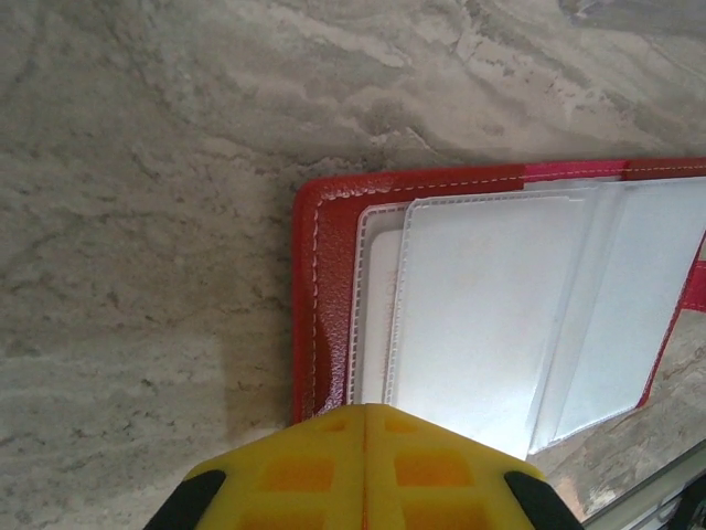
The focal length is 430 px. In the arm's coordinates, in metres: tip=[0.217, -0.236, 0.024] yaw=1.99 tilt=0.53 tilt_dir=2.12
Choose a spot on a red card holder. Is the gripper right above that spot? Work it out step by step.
Red card holder: at (329, 204)
Spot straight below the gripper: (336, 394)
Gap right in the image: about -0.004 m
Gap up in the image: about 0.048 m
Image right, in the arm's axes = (cos(yaw), sin(yaw)) = (cos(1.99), sin(1.99)) = (-0.407, 0.913)
Image up, in the arm's axes = (-sin(yaw), cos(yaw)) = (-0.913, -0.407)
Move = gap right * image right + gap up * image up = -0.004 * (-0.407, 0.913) + 0.048 * (-0.913, -0.407) = (-0.042, -0.023) m
Goal = tip + move = (0.217, -0.236) + (-0.042, -0.023) = (0.175, -0.259) m
Length of the move = sqrt((-0.042)^2 + (-0.023)^2) = 0.048 m
Lined up (within 0.02 m)? 0.048 >= 0.02, so no
